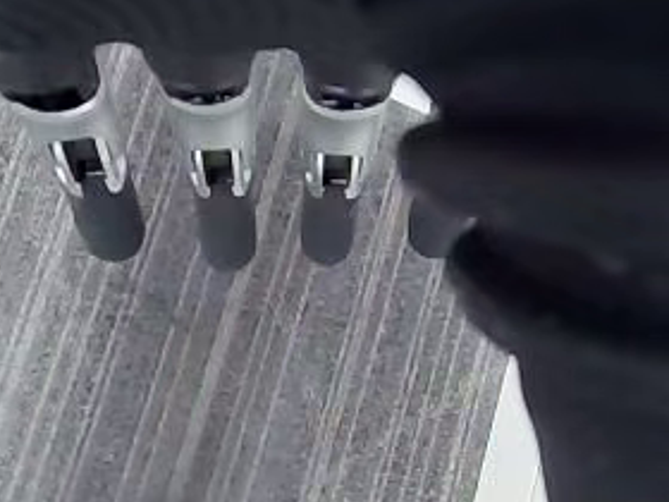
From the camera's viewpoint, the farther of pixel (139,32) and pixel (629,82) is pixel (139,32).
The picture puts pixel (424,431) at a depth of 595 mm.
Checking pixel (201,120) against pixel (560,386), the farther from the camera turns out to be pixel (201,120).
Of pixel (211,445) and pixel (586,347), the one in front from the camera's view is pixel (586,347).
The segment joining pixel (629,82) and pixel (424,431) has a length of 570 mm.
